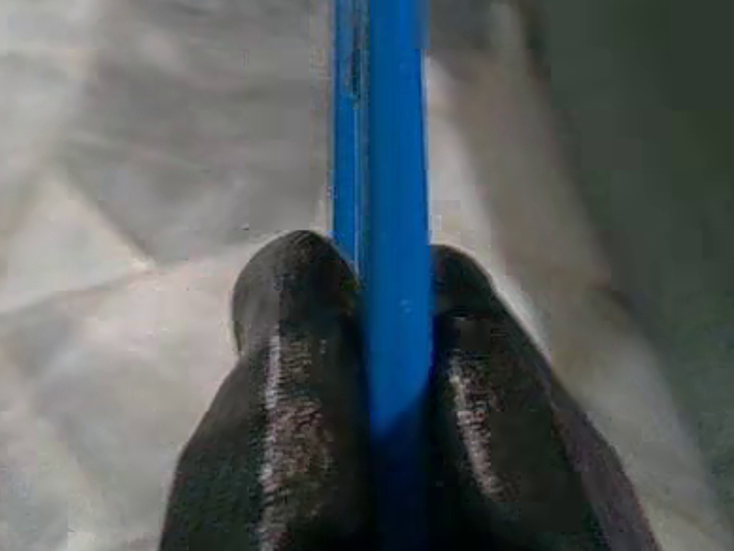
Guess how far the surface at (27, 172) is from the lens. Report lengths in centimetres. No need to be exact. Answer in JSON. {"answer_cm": 81}
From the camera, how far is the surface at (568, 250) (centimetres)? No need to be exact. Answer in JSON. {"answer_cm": 90}
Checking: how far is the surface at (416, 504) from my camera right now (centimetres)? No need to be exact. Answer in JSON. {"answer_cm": 6}
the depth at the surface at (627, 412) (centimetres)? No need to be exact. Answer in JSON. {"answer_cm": 83}
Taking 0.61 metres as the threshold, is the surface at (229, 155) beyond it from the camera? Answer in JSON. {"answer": true}
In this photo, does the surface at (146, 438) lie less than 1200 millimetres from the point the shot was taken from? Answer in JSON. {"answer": true}
